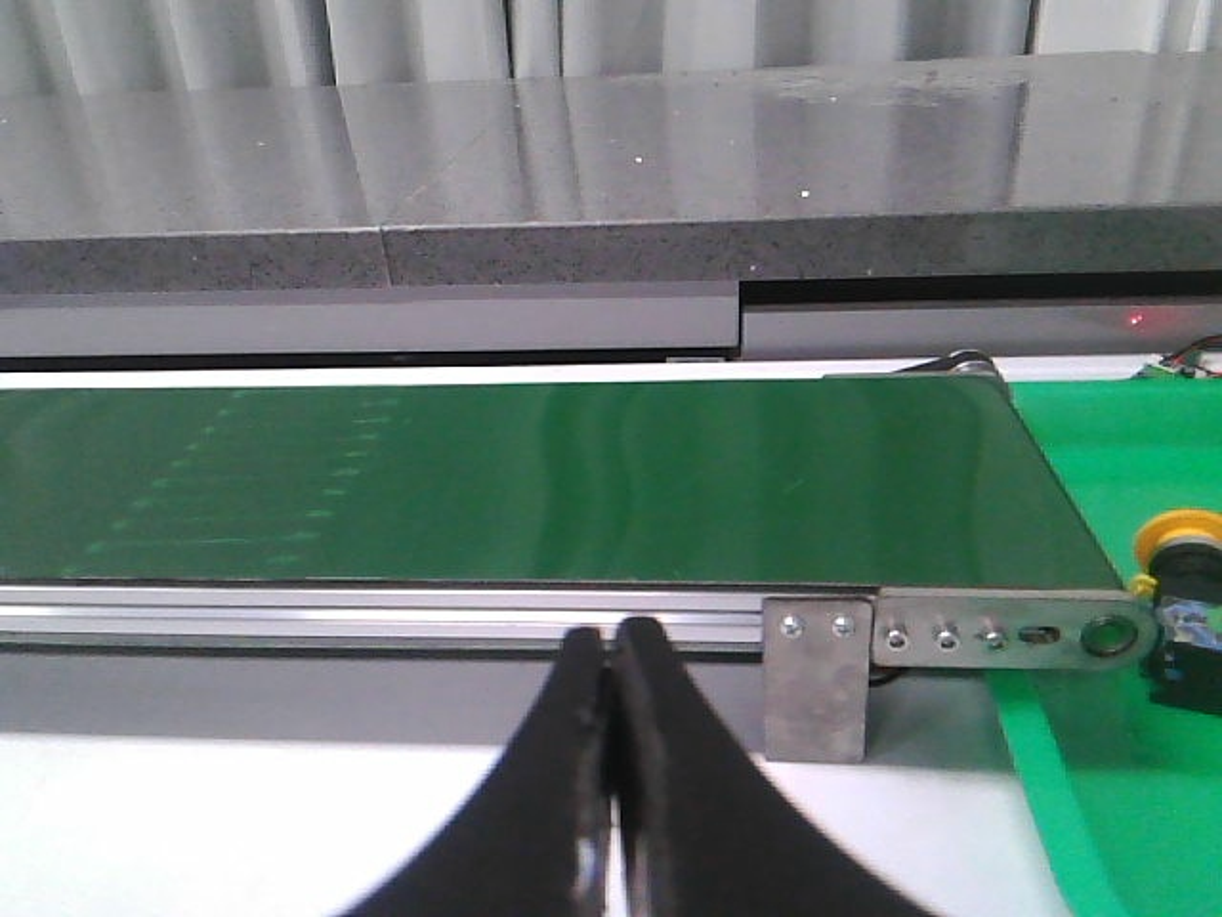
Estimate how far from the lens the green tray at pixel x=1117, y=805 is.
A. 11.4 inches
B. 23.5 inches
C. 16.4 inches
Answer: A
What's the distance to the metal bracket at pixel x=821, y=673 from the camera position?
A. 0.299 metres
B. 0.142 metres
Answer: A
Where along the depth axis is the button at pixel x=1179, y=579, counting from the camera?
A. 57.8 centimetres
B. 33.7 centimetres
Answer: B
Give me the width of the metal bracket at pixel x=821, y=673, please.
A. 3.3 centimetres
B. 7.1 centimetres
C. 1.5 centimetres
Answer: A
